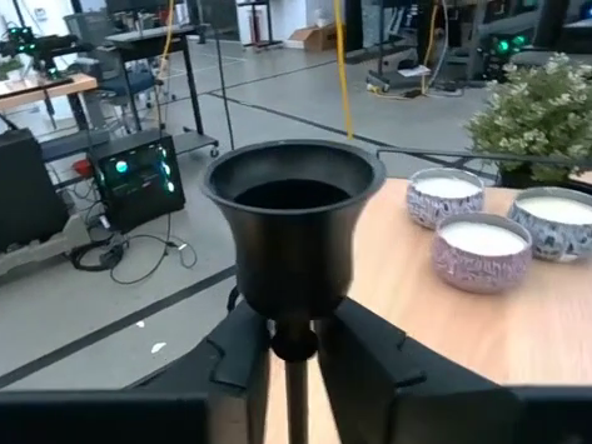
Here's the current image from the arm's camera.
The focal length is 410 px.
The candle stick holder seen at 288,219 is where the tealights has to end up. Which way does it move, left or right?
Left.
If the robot picked up the tealights and carried it to the candle stick holder seen at 288,219, would that object end up farther from the camera or closer to it than where it started?
Closer.
Based on this camera view, which vertical direction (down or up) increases the gripper's clearance from the candle stick holder seen at 288,219?
Down.
